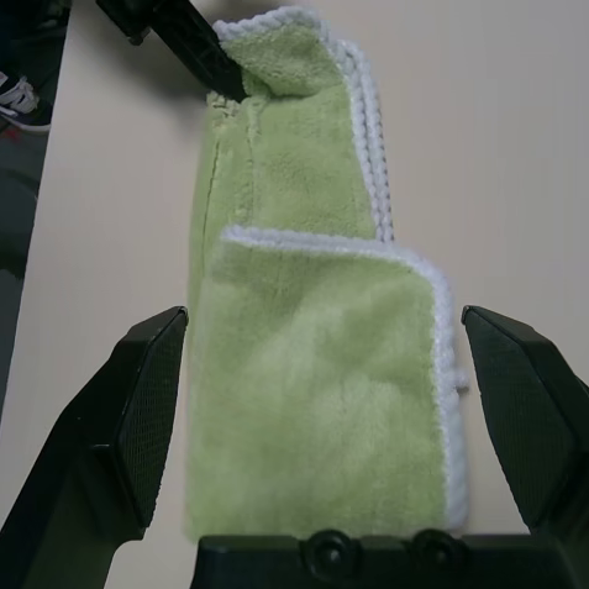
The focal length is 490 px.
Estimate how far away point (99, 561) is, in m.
0.09
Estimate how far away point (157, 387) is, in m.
0.11
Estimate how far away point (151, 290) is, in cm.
28.5
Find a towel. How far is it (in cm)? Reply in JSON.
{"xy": [325, 422], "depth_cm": 24.1}
